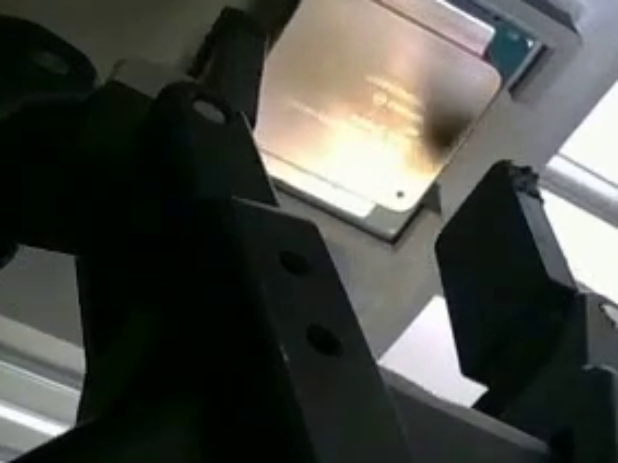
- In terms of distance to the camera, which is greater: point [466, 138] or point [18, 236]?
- Point [466, 138] lies farther out.
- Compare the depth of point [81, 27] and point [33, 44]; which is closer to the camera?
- The closer one is point [33, 44].
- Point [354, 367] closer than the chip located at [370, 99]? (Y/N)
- Y
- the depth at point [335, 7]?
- The depth is 153 mm.
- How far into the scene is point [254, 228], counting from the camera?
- About 89 mm from the camera.
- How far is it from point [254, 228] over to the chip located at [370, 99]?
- Somewhere around 79 mm.
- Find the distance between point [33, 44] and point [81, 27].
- My estimate is 66 mm.
